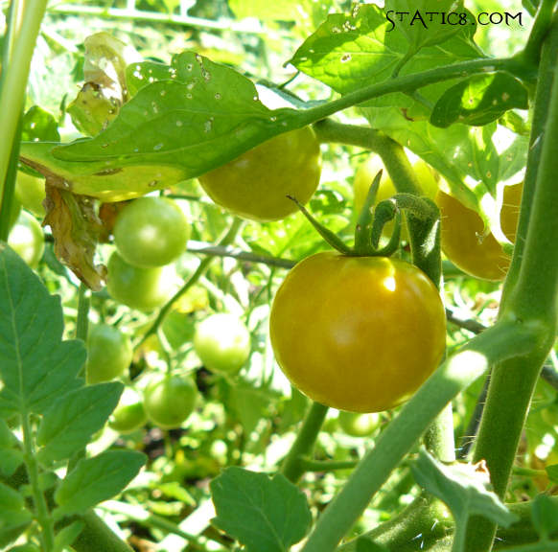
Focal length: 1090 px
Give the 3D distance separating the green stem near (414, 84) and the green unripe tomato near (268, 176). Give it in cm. About 5.2 cm.
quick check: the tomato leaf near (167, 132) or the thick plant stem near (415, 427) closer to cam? The thick plant stem.
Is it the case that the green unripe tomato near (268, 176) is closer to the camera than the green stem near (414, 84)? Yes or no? No.
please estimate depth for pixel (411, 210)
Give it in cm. About 23.6 cm.
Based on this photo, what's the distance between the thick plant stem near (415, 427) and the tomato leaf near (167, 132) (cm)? About 8.4 cm.
